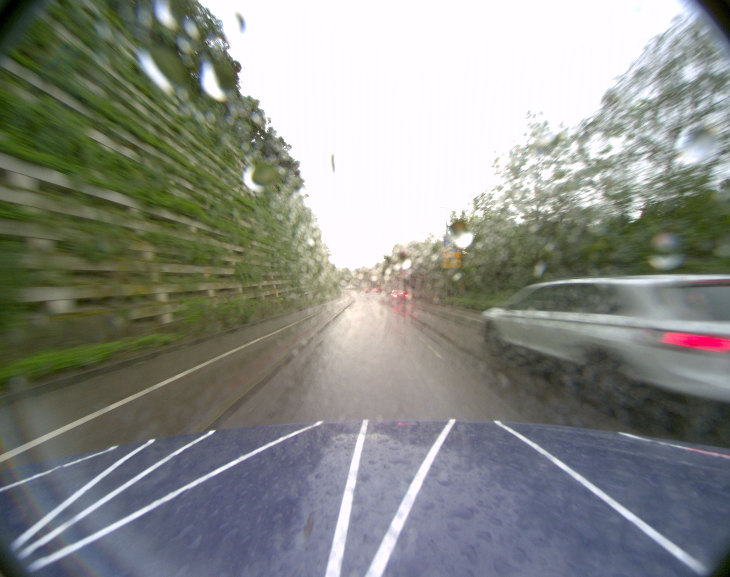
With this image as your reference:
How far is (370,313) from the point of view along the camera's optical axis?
16.4 metres

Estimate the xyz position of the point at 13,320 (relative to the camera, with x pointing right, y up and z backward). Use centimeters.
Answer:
(-550, -45, -400)

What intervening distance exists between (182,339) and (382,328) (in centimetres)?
656

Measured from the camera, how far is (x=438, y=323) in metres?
11.3

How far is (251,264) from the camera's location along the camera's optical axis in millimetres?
13630

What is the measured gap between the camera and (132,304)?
21.7 feet

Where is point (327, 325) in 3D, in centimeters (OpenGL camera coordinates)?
(-168, -147, -1121)

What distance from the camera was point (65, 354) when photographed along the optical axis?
4697 millimetres

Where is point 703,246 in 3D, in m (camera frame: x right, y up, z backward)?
(9.52, 1.28, -7.24)

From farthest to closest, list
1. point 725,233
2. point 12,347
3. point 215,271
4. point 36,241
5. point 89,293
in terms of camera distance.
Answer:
point 215,271, point 725,233, point 89,293, point 36,241, point 12,347

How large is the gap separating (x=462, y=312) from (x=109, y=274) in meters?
15.4

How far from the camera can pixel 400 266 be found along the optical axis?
119ft

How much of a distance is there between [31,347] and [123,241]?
3.09m

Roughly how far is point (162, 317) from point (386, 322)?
27.5 feet

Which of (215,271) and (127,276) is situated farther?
(215,271)

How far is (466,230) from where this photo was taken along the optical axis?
911 inches

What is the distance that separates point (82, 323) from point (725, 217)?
17.2 metres

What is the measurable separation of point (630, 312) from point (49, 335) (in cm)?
868

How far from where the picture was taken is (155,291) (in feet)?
23.1

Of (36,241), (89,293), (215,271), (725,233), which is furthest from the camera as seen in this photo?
(215,271)

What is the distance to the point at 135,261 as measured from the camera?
22.9ft

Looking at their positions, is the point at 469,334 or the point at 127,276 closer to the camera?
the point at 127,276

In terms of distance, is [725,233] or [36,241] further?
[725,233]
